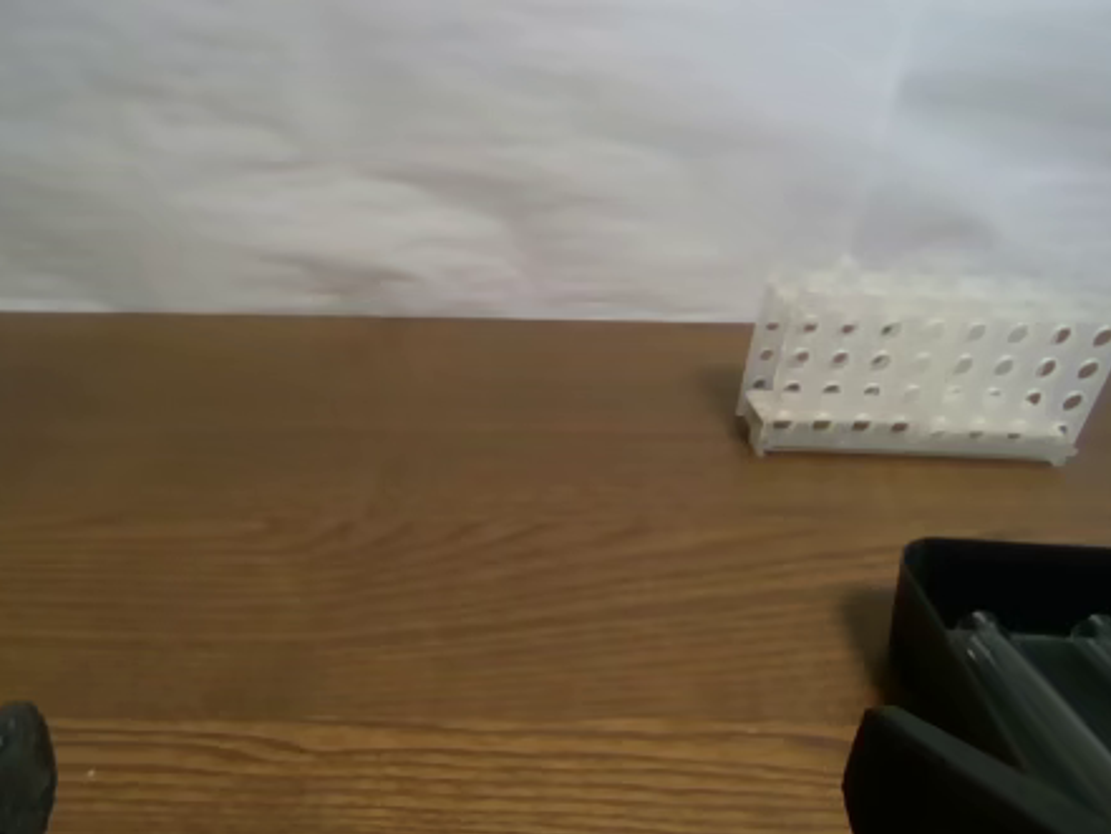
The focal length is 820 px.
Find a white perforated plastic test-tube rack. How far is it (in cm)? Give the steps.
Position in the image: (905, 364)
Edges: (930, 455), (936, 279)
Apparent span = sqrt((936 - 930)**2 + (455 - 279)**2) = 176 px
Actual span ~ 10.0 cm
Depth = focal length * actual span / apparent span = 820 * 10.0 / 176 = 46.6 cm
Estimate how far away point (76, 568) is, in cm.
38.0
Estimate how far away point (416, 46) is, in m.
0.529
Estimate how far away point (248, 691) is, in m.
0.319
